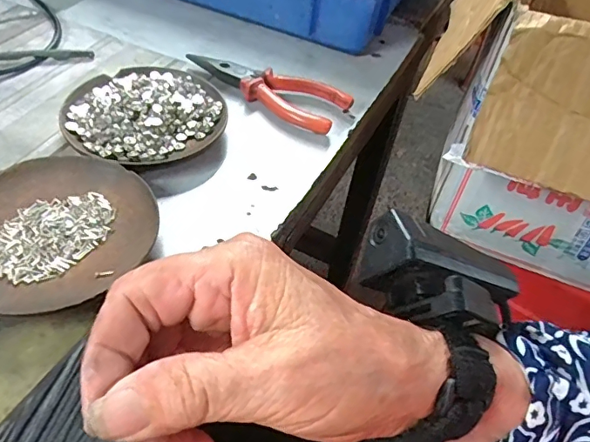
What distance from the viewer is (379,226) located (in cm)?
21.2

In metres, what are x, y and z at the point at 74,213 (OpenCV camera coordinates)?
(-0.129, -0.004, 0.287)

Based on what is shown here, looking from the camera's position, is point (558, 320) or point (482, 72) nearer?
point (482, 72)

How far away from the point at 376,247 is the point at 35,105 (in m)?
0.296

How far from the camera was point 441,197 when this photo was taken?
48.3 cm

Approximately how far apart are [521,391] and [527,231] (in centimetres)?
27.9

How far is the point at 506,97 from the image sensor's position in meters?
0.347

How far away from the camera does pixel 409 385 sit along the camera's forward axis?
0.167m

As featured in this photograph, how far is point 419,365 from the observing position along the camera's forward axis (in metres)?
0.172

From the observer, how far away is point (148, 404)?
14.2 centimetres

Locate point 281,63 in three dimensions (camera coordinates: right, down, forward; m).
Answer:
(-0.013, -0.144, 0.448)

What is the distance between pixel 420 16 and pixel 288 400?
51.8cm

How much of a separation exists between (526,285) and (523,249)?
0.062m

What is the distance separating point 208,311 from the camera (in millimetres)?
161

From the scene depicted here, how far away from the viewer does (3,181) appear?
296mm

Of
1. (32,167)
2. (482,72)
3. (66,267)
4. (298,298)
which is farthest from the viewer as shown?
(482,72)

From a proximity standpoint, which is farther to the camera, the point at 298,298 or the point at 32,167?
the point at 32,167

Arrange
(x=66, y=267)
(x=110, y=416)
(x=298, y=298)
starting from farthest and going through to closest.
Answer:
1. (x=66, y=267)
2. (x=298, y=298)
3. (x=110, y=416)

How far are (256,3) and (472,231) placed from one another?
30.6 cm

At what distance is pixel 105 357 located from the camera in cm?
14.9

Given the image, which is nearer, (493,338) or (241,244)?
(241,244)

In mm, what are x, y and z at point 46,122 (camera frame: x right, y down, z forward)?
(-181, -72, 356)

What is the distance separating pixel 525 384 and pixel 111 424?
0.534 ft
